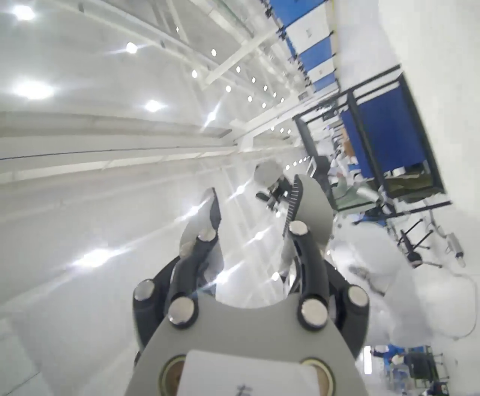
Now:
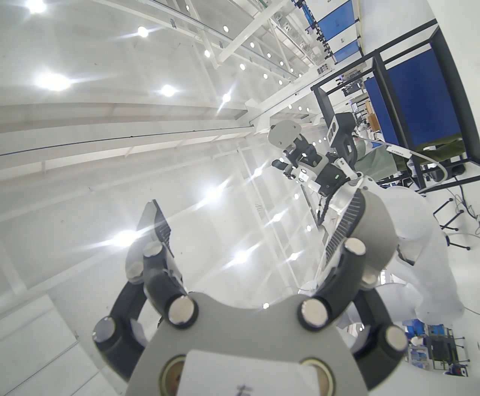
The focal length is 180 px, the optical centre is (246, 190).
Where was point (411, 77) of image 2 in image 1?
[381, 112]
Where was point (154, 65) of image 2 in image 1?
[141, 81]
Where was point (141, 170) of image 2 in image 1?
[120, 185]
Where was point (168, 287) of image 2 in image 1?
on the gripper
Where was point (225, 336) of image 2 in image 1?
on the gripper
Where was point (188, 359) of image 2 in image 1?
on the gripper
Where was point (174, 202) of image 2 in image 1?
[153, 219]
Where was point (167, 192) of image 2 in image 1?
[146, 208]
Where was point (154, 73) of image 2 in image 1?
[140, 89]
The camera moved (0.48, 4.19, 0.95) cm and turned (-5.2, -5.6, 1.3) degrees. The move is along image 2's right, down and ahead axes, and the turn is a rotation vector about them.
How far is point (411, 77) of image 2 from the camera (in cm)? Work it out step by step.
Match in image 1: (381, 112)
Lens distortion: too large to triangulate
Estimated depth: about 117.6 cm
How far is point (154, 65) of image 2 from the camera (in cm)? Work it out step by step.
Match in image 1: (141, 81)
Lens distortion: too large to triangulate
Estimated depth: about 375.0 cm
